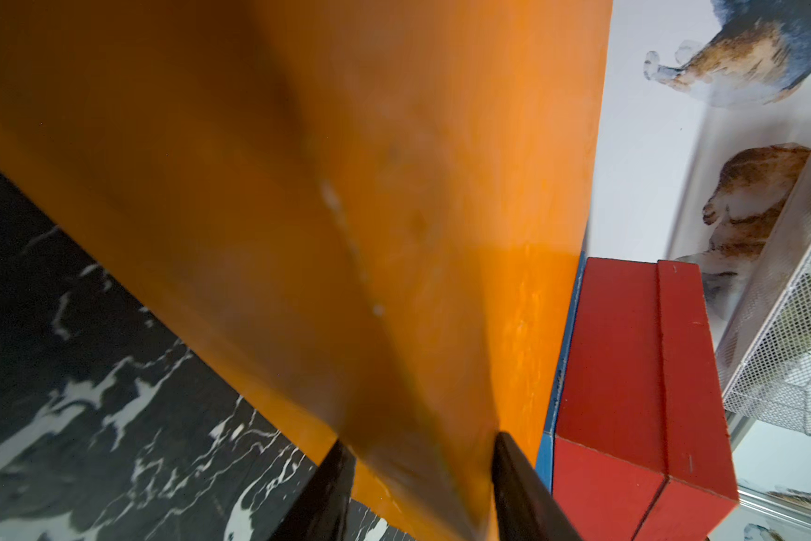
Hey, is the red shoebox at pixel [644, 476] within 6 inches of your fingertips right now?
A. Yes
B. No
B
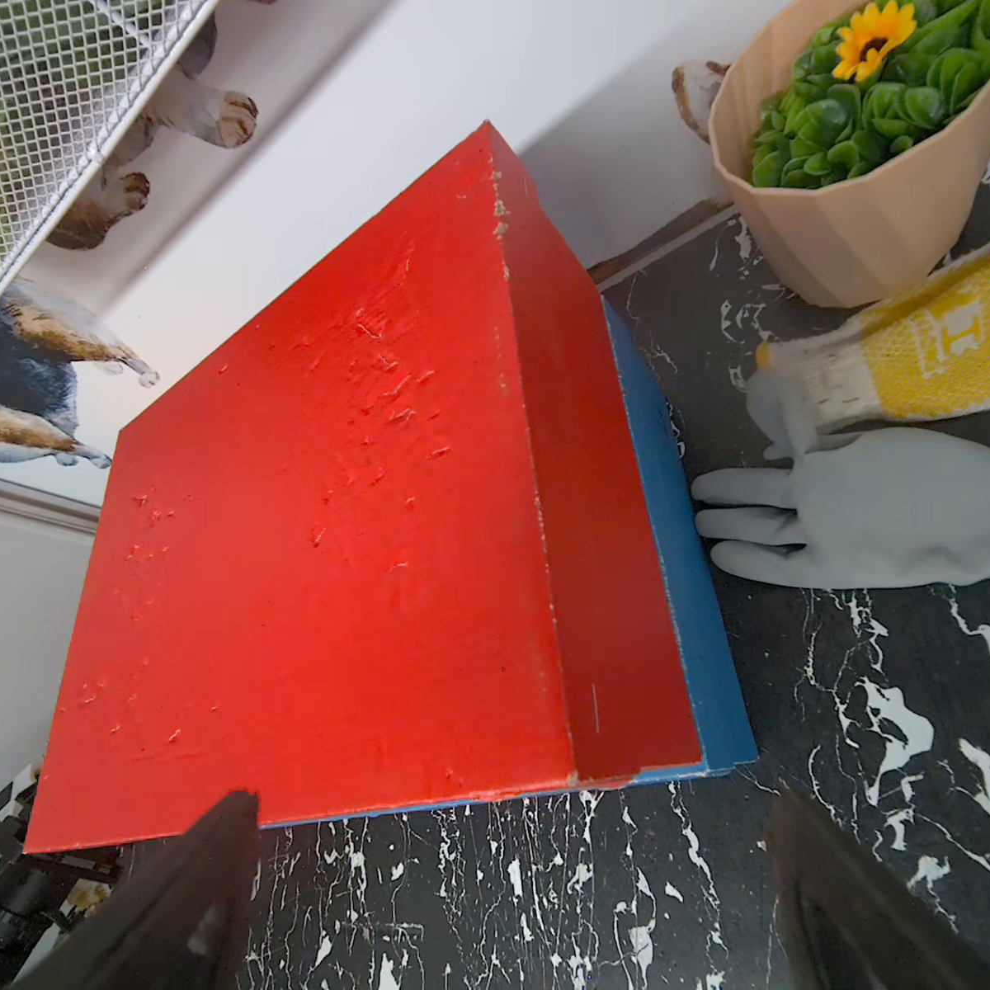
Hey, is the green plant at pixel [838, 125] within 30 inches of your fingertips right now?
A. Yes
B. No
A
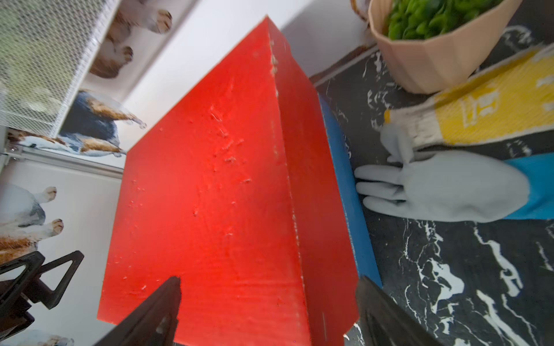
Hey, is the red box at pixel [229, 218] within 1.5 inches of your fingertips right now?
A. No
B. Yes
A
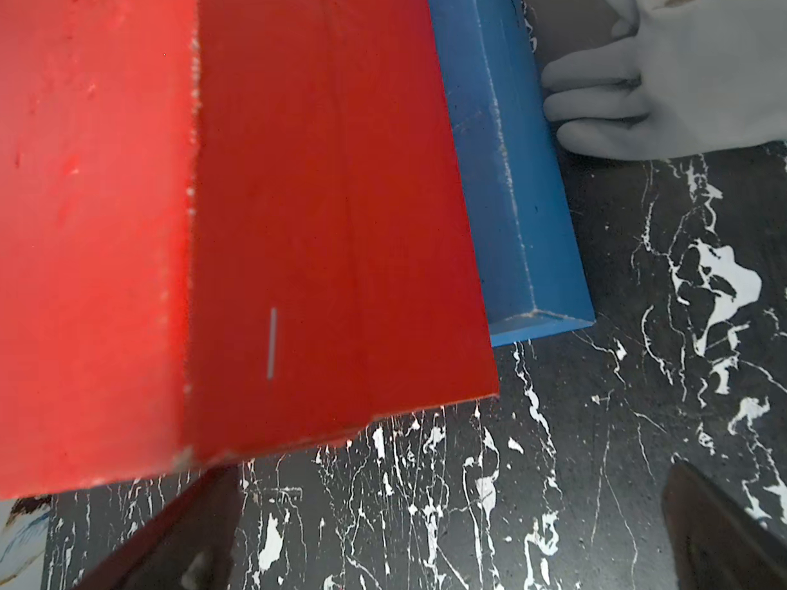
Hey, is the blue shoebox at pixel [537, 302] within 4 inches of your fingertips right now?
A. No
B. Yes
B
